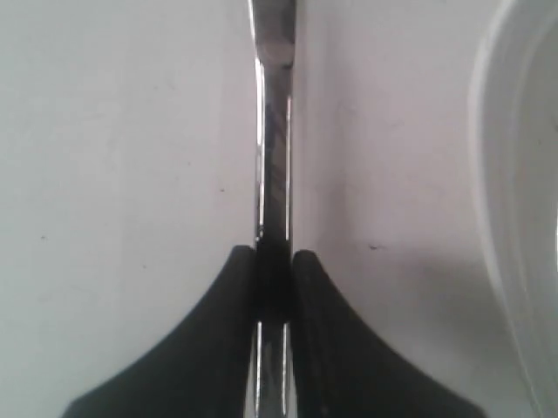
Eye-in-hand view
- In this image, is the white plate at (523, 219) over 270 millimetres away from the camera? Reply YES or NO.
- NO
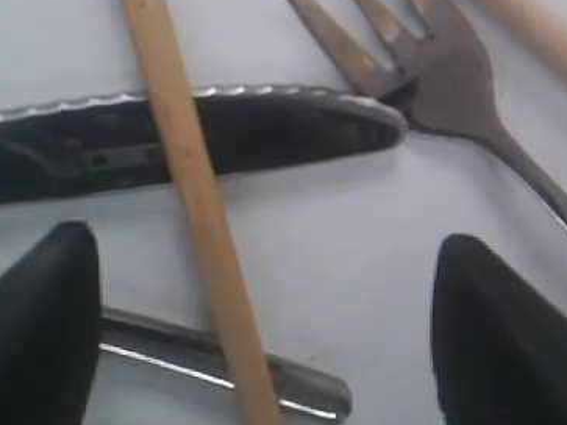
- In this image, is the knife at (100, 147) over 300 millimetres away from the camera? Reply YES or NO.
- NO
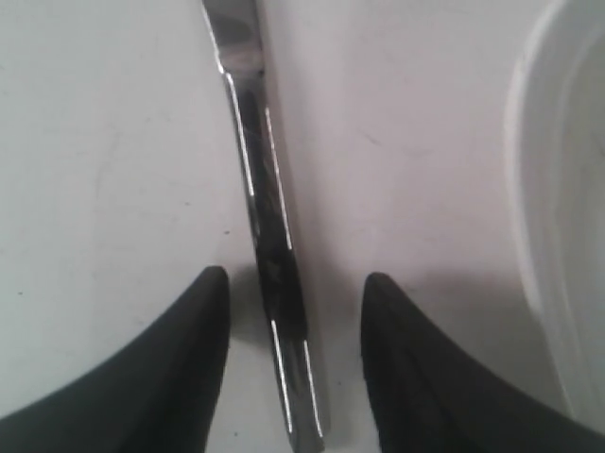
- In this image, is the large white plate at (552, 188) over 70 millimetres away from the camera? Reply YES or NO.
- YES
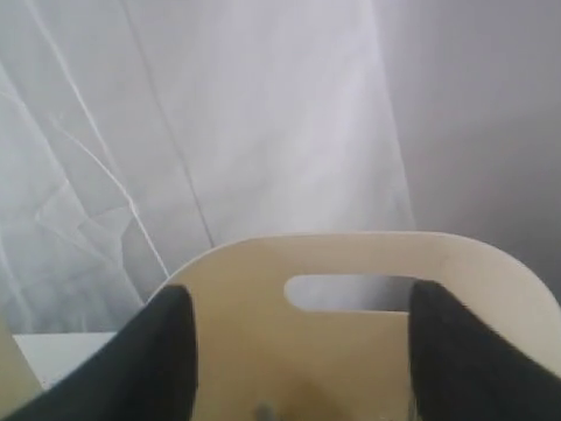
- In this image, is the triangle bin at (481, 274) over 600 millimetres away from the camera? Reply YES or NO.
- NO
